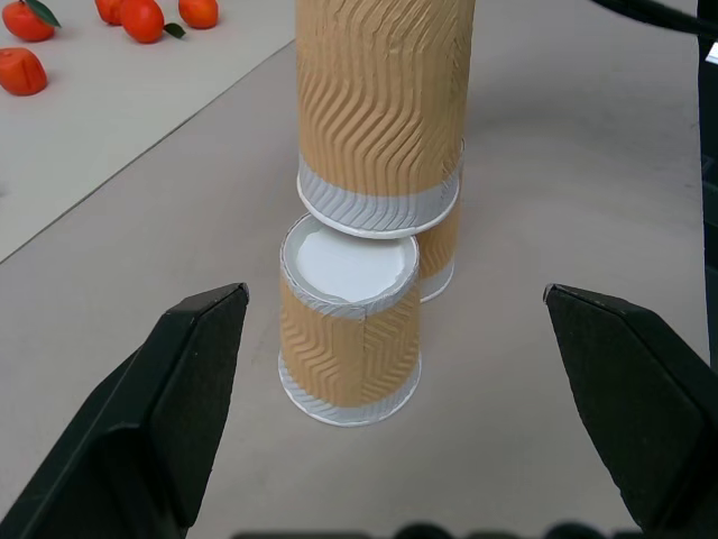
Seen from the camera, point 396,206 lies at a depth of 15.6 cm.
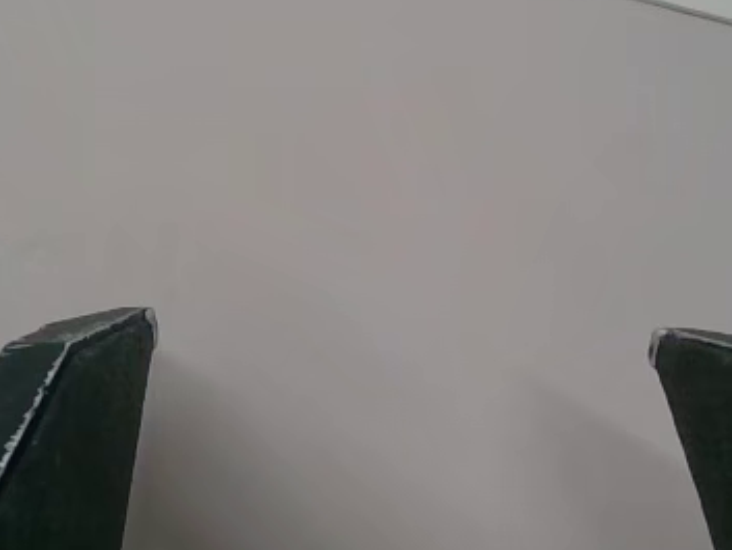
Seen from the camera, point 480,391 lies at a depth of 12.7 cm.
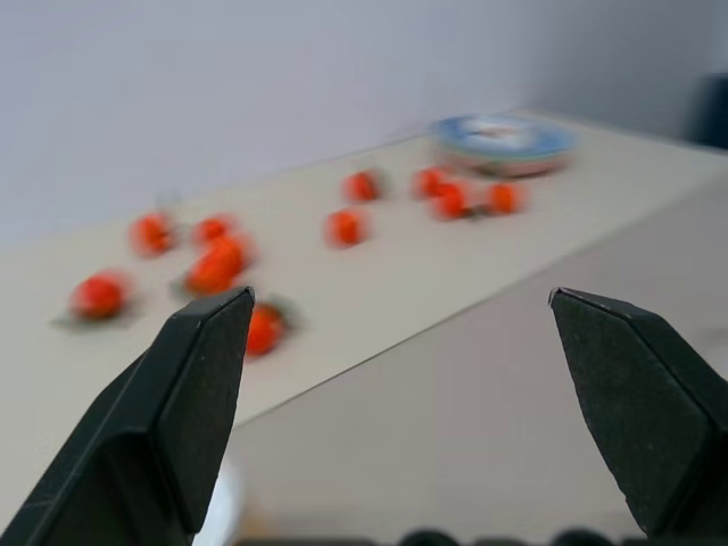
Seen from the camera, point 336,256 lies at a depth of 46.4 cm.
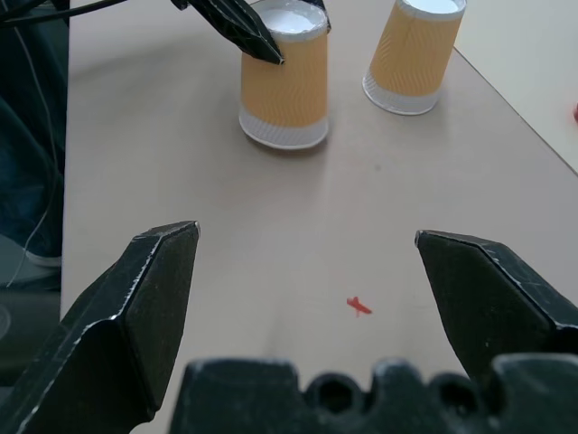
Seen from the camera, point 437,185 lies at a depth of 28.1 cm.
